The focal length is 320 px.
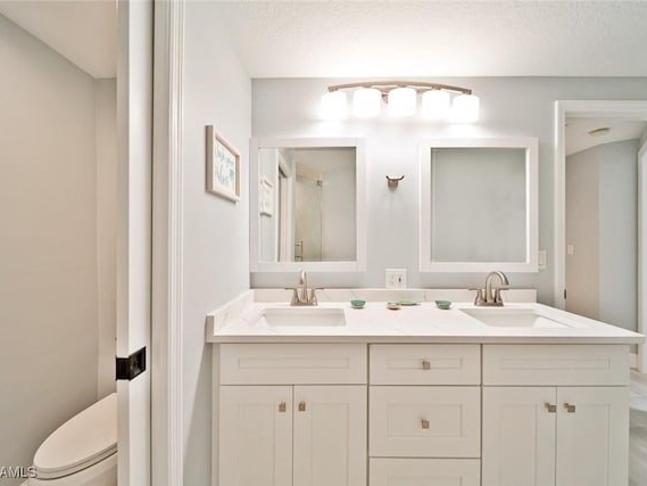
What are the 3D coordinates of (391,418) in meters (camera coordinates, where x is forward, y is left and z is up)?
(1.25, -0.27, -0.69)

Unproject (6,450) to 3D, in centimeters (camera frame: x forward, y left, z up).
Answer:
(136, 136, -89)

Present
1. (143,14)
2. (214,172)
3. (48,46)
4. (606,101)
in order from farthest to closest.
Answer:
(606,101) → (48,46) → (214,172) → (143,14)

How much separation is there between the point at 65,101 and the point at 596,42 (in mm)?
2690

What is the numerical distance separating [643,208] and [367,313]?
2.89m

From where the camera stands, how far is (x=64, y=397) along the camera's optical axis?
1634mm

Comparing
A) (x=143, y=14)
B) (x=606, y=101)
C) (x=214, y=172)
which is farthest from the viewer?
(x=606, y=101)

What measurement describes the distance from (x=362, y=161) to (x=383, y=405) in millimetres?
1293

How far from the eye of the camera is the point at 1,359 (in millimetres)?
1335

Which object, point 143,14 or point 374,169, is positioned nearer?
point 143,14

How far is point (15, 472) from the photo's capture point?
140 cm

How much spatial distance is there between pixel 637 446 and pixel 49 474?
9.63 feet

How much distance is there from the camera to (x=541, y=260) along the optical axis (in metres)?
1.88

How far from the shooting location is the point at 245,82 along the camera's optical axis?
1.78 metres

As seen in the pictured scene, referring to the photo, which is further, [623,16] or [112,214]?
[112,214]

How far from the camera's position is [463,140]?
6.17 ft

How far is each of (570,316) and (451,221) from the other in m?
0.75

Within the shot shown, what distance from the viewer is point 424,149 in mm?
1889

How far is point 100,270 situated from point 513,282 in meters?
2.39

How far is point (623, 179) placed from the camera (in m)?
2.87

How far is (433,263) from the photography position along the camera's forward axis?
74.3 inches

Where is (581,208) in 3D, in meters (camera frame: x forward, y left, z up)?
(3.06, -2.48, 0.33)

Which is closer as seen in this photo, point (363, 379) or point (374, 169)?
point (363, 379)
